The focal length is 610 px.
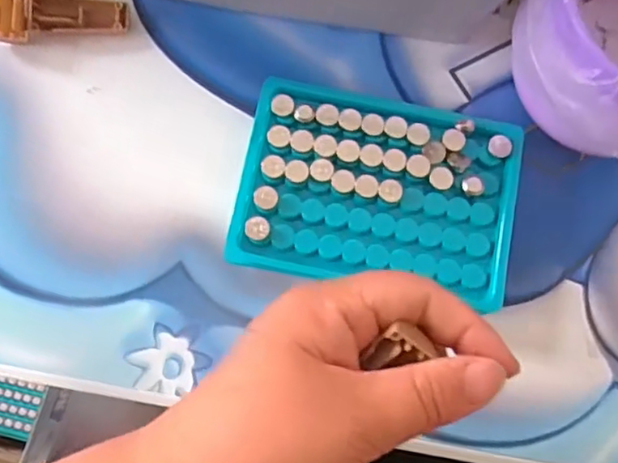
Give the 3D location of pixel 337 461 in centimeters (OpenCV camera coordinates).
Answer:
(0.9, 7.0, 18.5)

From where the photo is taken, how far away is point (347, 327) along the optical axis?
8.00 inches

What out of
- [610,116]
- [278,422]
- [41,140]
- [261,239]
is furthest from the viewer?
[41,140]

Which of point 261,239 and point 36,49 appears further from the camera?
point 36,49

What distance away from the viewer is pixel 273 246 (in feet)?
0.95

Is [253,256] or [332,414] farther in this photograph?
[253,256]

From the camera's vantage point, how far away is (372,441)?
189 millimetres

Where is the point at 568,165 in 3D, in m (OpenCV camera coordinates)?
(0.135, -0.034, 0.319)

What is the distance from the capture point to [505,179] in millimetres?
302

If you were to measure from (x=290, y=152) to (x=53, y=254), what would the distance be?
0.13 meters

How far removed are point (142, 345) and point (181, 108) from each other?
12.4cm

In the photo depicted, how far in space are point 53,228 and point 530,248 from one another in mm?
242

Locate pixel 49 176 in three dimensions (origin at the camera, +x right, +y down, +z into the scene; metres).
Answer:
(-0.134, -0.028, 0.313)

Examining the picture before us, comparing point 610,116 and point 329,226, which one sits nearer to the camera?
point 610,116

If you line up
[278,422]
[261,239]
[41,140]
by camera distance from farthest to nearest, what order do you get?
[41,140] → [261,239] → [278,422]

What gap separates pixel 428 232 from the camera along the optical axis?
0.973ft

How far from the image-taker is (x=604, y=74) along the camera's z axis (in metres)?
0.24

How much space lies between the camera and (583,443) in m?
0.29

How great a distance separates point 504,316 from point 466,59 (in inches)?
5.52

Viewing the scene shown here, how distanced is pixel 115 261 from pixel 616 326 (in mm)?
252

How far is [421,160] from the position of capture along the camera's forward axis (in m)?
0.30

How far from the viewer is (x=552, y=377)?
0.988 feet

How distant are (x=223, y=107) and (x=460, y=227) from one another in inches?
5.38
